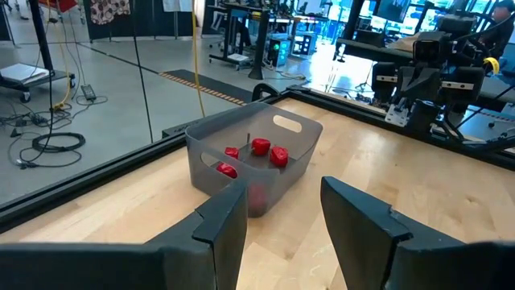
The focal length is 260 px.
From the wrist camera, does the small pepper at pixel <260, 143> show up left or right of the gripper? left
Should the hand be moved left or right to match up with the dark grey translucent plastic bin at pixel <229, 130>? left
How far does the hand need to go straight ahead to be even with the small pepper at pixel <260, 143>? about 33.4 centimeters
How far is the dark grey translucent plastic bin at pixel <229, 130> beyond where the jaws currently end, along the gripper axis? about 32.3 centimeters
